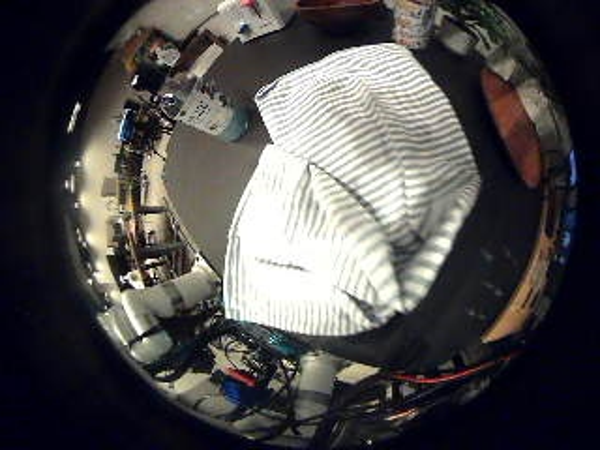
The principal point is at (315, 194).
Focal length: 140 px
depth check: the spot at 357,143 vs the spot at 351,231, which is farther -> The spot at 357,143 lies farther out.
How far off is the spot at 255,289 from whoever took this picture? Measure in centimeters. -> Looks like 20 cm.
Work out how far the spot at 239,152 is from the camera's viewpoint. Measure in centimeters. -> The depth is 24 cm.
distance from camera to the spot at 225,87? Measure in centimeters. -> Looks like 28 cm.
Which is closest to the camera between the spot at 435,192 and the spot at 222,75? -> The closer one is the spot at 435,192.
